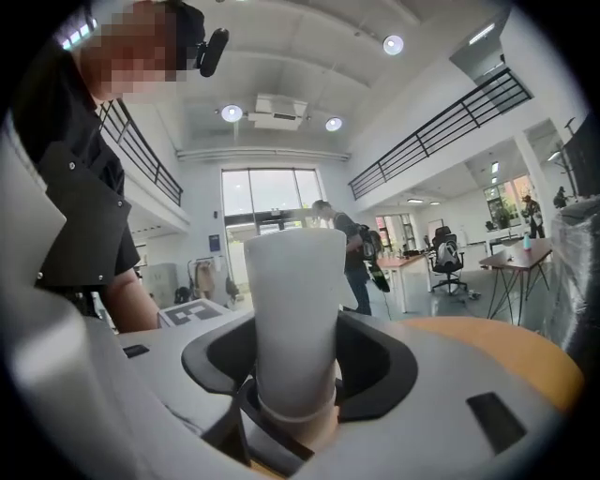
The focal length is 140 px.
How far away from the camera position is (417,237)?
7.704m

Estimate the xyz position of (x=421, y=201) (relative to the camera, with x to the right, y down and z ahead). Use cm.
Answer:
(621.0, -190.6, 573.3)

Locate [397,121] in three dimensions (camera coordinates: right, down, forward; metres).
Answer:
(3.788, -4.490, 3.808)

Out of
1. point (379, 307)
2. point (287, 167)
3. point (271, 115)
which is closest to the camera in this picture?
point (379, 307)

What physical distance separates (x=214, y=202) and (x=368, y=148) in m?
7.045

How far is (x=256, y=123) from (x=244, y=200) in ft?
10.057

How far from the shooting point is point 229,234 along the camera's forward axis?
16.813 feet

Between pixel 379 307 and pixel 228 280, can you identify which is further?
pixel 228 280

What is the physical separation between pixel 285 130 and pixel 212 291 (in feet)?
24.808

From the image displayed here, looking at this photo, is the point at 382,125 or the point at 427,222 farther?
the point at 427,222

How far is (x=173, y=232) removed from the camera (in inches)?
161.45

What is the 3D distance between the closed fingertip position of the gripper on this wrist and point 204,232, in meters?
5.593

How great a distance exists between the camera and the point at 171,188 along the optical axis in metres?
3.672

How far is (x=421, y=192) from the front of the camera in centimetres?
505.8

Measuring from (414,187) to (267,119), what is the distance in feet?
20.573

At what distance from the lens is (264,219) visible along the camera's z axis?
5.719 meters

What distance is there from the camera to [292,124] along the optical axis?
4.709m

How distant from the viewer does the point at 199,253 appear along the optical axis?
435.6cm

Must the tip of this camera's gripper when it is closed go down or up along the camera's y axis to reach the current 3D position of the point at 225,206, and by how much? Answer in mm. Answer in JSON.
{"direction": "up", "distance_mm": 1327}

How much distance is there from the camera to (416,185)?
400.3 centimetres

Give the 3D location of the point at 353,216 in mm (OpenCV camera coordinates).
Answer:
(2771, -1137, 6814)

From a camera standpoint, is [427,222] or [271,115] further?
[427,222]

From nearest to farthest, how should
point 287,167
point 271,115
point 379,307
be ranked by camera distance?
1. point 379,307
2. point 271,115
3. point 287,167

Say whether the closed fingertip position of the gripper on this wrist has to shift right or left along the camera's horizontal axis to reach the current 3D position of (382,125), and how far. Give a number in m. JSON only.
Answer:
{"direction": "right", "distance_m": 3.514}

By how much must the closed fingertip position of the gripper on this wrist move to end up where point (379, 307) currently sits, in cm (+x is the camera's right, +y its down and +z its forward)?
(195.7, 161.1, 286.6)

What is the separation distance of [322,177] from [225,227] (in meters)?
5.046

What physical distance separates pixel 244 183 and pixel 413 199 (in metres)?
7.838
